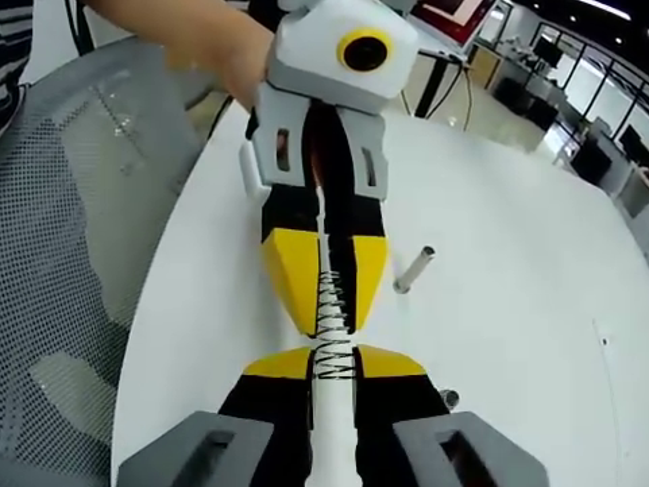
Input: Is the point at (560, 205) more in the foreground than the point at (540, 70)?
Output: Yep.
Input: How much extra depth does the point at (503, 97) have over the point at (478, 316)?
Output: 3.247 m.
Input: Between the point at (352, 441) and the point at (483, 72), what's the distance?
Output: 5.098 m.
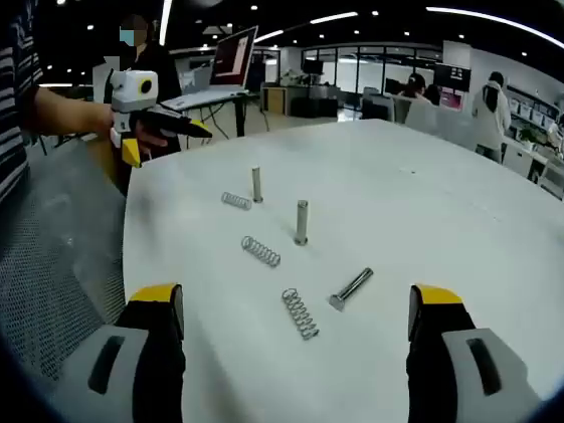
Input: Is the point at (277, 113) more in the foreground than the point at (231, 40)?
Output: Nope.
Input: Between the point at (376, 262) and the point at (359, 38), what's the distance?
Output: 6.121 m.
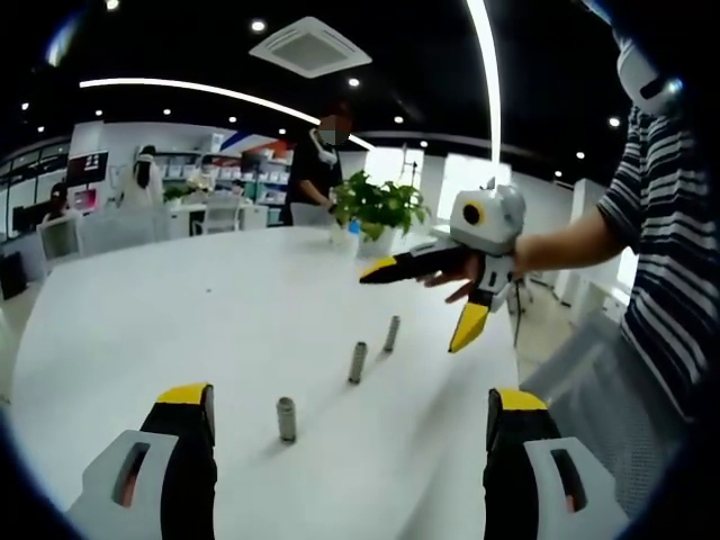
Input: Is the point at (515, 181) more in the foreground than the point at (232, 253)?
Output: Nope.
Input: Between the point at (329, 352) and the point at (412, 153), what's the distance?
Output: 5.556 m.
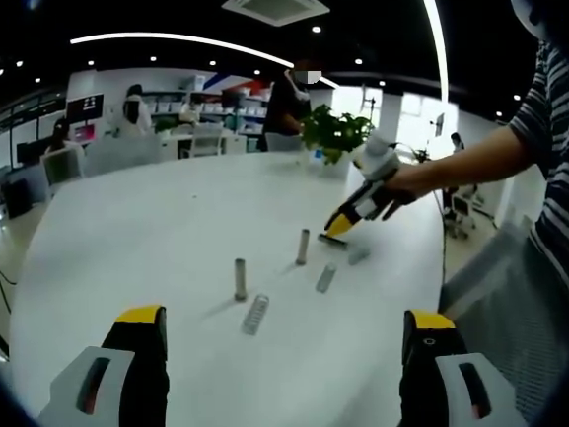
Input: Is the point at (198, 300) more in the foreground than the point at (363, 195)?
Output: Yep.
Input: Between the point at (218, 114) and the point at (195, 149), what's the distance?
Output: 2.285 m.
